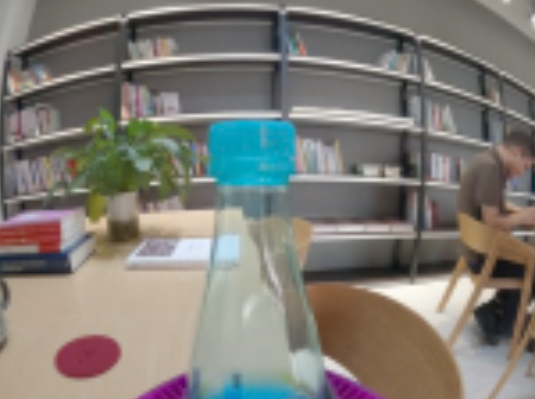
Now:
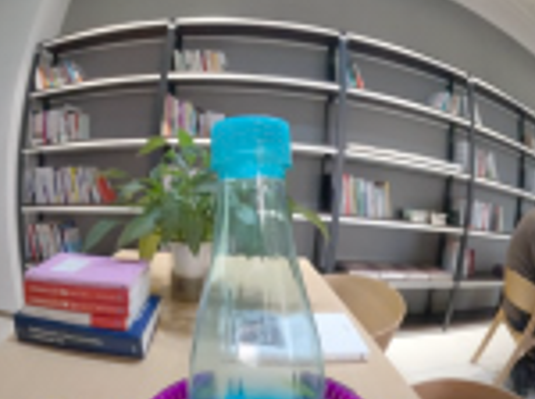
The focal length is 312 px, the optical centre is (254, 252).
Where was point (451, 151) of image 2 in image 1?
[404, 107]
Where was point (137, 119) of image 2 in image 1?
[99, 107]
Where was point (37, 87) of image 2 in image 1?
[10, 90]
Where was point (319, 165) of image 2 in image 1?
hidden
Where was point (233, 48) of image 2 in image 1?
[182, 32]
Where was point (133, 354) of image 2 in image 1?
[65, 269]
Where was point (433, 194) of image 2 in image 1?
[388, 149]
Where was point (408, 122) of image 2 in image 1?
[356, 83]
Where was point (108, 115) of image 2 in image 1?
[75, 107]
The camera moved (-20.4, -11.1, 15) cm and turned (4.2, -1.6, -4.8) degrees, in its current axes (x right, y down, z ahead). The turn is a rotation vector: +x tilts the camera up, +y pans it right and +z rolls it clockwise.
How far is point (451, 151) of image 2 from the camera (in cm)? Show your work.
In image 1: (404, 107)
Lens distortion: too large to triangulate
Depth ≈ 206.8 cm
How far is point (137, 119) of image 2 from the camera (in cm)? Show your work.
In image 1: (99, 107)
Lens distortion: too large to triangulate
Depth ≈ 192.1 cm
